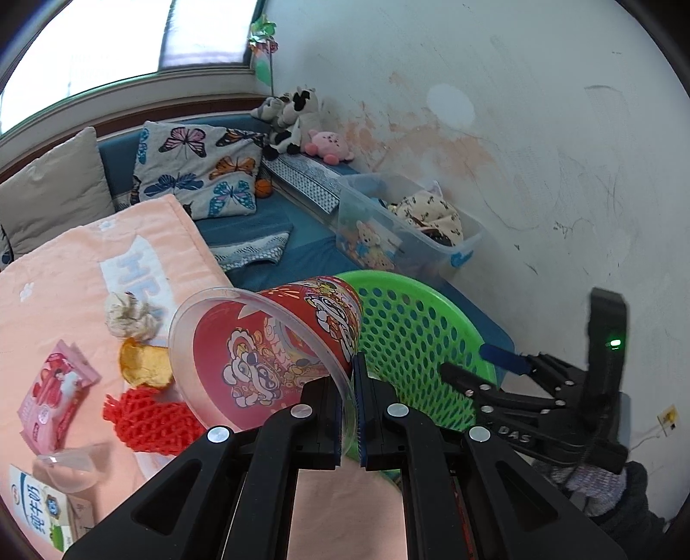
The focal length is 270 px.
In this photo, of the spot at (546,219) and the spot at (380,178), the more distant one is the spot at (380,178).
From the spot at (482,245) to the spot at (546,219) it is 250mm.
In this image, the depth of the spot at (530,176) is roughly 587mm.
